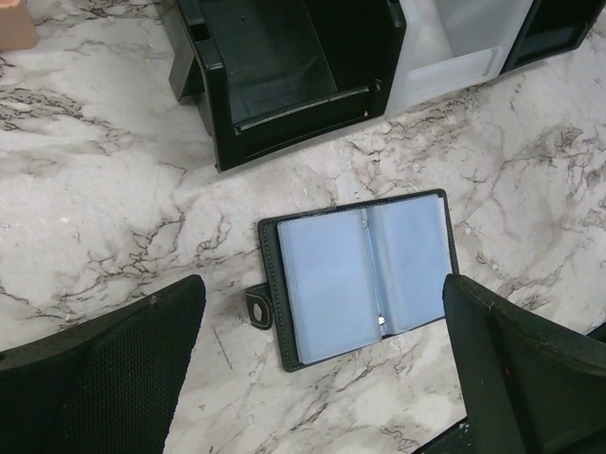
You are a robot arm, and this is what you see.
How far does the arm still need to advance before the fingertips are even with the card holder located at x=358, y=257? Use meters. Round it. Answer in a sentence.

Counting only the direction the gripper points, the card holder located at x=358, y=257 is ahead of the jaw tips by 0.09 meters.

